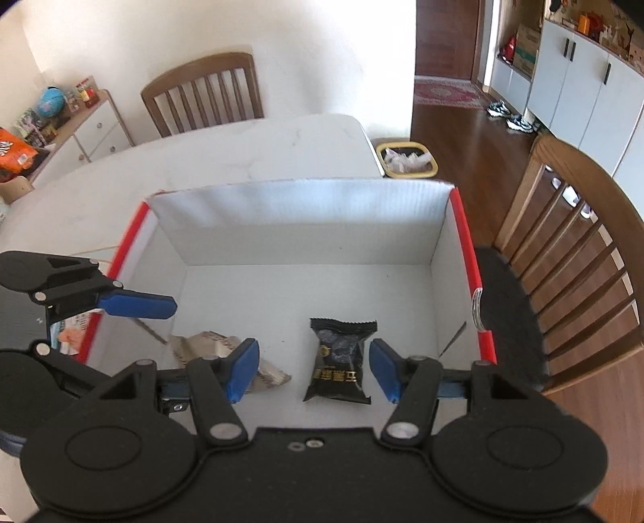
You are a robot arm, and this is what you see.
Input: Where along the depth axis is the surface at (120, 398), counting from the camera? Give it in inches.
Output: 2.6
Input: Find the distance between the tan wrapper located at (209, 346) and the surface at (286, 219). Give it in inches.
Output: 5.0
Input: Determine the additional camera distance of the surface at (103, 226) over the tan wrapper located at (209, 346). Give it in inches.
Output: 7.4
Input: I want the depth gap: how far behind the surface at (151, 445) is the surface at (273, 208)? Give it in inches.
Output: 8.2
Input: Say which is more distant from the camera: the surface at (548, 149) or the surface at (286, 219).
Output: surface at (548, 149)
